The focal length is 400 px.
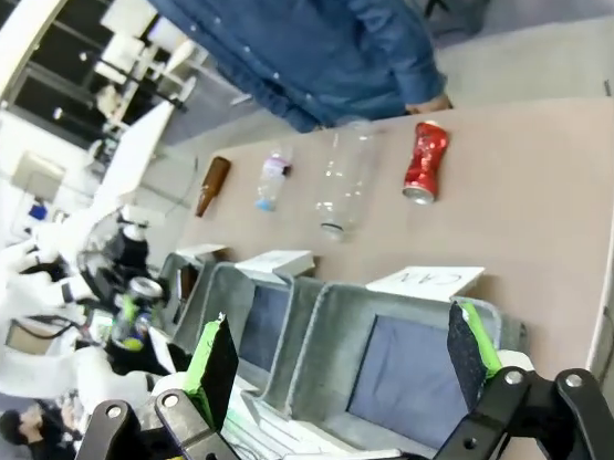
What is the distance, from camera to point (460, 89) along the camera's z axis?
5.563 feet

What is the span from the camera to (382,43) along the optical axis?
636 millimetres

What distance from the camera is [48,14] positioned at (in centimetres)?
411.0

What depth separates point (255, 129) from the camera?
2.90m

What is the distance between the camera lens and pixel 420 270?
53.8 cm

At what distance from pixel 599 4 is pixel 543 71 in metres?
0.48

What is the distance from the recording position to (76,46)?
457.6cm

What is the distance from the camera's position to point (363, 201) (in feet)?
2.39

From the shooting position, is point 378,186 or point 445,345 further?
point 378,186

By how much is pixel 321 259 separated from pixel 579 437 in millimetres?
682

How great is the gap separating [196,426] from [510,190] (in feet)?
1.79

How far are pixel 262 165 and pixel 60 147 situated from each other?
16.259 ft

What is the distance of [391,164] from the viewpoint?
710mm

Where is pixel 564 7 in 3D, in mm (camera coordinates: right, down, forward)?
(1178, -1038, 1381)

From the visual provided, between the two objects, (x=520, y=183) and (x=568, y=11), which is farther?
(x=568, y=11)

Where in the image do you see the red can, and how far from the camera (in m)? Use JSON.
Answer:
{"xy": [425, 160], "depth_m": 0.605}

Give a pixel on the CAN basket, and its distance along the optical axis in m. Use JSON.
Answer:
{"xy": [314, 331], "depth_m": 0.569}

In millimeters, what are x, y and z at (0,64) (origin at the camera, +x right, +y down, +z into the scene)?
(-4056, -2134, 3847)
